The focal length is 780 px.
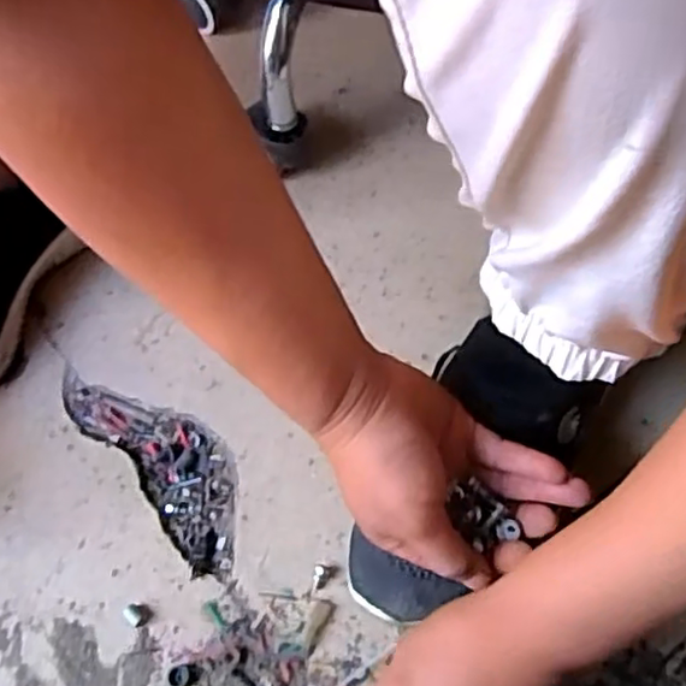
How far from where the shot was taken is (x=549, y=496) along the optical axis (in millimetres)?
380

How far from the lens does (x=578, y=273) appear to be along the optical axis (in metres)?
0.223

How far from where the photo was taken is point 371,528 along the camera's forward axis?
1.230 ft

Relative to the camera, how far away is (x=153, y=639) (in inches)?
17.44

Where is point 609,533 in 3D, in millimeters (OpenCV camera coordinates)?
(105, 75, 295)

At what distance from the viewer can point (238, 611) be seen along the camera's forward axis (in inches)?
17.54

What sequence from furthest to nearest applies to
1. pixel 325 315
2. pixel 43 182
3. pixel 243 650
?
1. pixel 243 650
2. pixel 325 315
3. pixel 43 182

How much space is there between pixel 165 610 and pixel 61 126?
0.297 metres

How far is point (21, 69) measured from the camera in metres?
0.241

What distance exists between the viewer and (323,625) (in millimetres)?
437

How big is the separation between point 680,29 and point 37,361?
50.0 centimetres

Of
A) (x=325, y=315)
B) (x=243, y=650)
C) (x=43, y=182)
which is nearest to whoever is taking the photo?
(x=43, y=182)

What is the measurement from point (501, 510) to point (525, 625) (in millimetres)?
83

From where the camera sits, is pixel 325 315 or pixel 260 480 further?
pixel 260 480

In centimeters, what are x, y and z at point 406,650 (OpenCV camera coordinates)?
(3.0, 14.3, 35.7)

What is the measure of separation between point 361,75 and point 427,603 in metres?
0.430

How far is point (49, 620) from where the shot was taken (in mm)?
453

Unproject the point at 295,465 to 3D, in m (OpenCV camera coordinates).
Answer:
(-0.028, 0.077, 0.489)

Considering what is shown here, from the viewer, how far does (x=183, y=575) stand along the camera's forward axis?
46.0cm

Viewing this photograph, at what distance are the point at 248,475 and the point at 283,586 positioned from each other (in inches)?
2.86

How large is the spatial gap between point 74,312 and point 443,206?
27.1 cm

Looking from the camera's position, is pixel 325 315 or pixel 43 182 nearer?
pixel 43 182

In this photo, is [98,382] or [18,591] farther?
[98,382]
